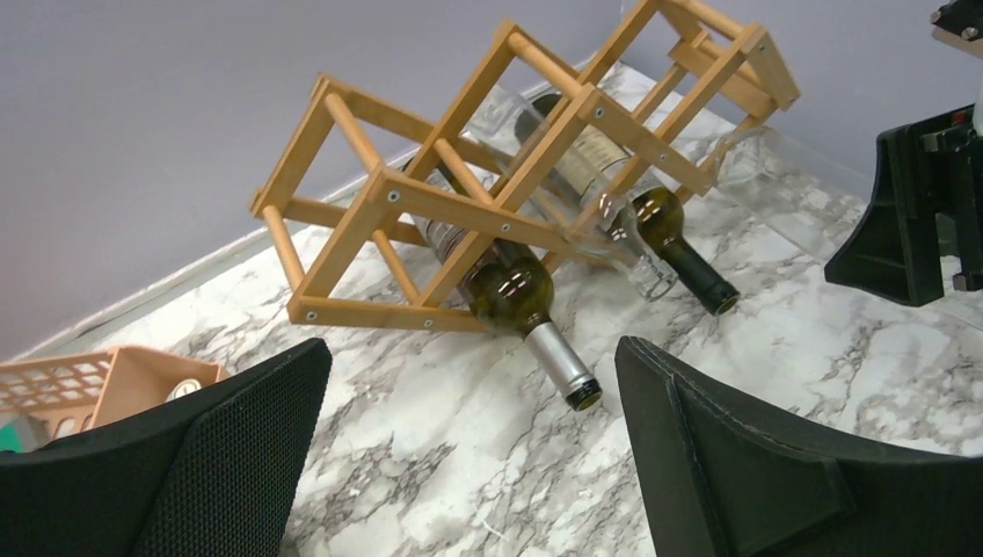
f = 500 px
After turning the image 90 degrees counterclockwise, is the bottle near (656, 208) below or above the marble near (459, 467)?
Above.
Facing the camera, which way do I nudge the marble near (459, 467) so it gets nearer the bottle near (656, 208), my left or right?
Left.
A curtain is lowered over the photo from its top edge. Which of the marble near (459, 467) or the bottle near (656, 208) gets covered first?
The bottle.
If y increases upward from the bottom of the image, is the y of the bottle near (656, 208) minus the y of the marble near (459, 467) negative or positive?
Positive.
